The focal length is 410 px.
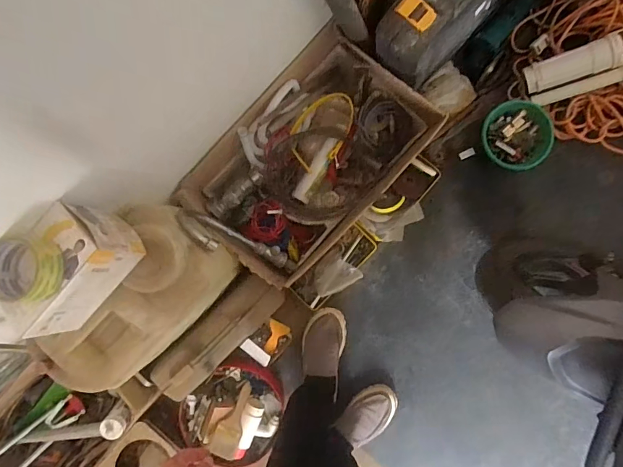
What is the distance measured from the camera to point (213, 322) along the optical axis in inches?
37.27

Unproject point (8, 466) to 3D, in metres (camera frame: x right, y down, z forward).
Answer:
(-0.723, 0.556, 0.969)

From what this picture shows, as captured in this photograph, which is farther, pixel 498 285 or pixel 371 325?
pixel 371 325

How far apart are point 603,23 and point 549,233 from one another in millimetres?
518

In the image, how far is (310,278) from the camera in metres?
1.06

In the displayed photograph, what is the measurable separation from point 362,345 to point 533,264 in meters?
0.46

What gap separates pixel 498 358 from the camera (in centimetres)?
107.1

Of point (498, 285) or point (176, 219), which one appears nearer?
point (176, 219)

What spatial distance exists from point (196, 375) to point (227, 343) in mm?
108

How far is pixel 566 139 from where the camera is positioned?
1.04 metres

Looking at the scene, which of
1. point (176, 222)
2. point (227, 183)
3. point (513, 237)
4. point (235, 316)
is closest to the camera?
point (176, 222)

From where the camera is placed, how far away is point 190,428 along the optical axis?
1.05 metres

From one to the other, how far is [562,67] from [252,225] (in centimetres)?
82.1

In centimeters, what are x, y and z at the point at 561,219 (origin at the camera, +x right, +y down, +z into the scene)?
(68.3, -3.9, 111.2)

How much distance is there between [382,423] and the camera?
3.430 ft

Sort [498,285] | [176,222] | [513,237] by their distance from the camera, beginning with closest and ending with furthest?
[176,222] < [498,285] < [513,237]

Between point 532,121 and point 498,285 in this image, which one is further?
point 532,121

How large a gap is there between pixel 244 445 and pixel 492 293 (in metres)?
0.70

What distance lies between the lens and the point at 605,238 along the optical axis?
1.08 m

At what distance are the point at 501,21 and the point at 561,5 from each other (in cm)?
13.4

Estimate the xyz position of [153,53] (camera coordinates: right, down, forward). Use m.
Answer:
(-0.310, -0.353, 0.796)

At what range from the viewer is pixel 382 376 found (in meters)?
1.08

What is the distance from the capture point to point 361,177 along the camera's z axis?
98.4 centimetres
